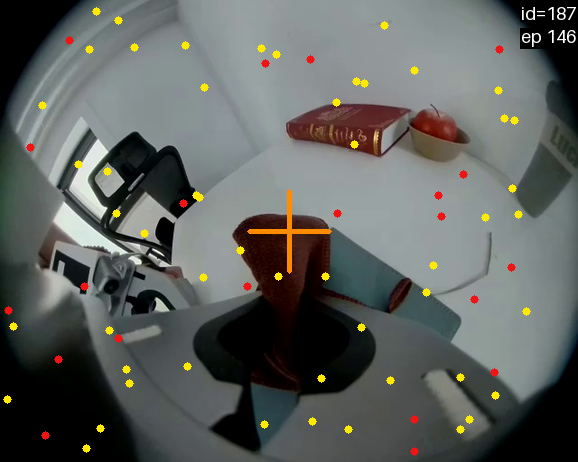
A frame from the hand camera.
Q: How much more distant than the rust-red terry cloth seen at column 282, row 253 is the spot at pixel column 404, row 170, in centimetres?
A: Approximately 7.8 centimeters
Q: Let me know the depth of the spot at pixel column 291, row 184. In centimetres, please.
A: Approximately 23.7 centimeters
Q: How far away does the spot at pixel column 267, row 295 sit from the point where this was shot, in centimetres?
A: Approximately 8.7 centimeters
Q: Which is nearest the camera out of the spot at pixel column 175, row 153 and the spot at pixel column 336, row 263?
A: The spot at pixel column 336, row 263
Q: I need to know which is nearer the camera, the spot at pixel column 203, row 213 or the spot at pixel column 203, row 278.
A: The spot at pixel column 203, row 278
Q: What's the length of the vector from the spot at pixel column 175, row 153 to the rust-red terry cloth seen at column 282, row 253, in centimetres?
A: Approximately 80.7 centimeters
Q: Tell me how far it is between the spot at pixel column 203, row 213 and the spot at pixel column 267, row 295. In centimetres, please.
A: Approximately 29.6 centimeters
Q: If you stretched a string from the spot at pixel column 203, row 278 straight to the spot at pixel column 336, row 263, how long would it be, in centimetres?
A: Approximately 19.2 centimeters
